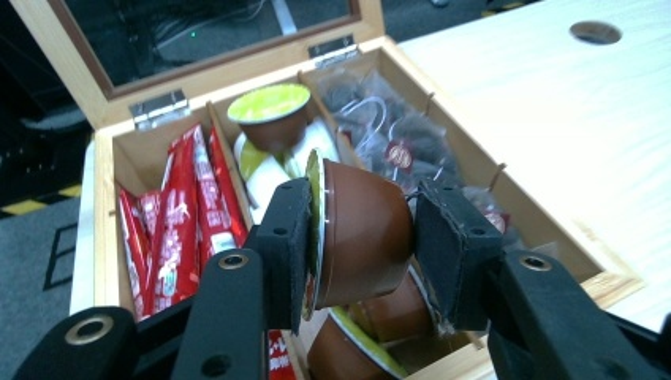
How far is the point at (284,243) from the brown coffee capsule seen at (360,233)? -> 2.7 cm.
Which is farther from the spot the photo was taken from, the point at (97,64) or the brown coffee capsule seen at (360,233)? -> The point at (97,64).
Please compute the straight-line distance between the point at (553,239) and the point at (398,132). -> 11.0 cm.
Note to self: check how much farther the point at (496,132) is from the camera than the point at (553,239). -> 13.6 cm.
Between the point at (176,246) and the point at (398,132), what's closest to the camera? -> The point at (176,246).
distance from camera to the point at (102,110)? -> 23.6 cm.
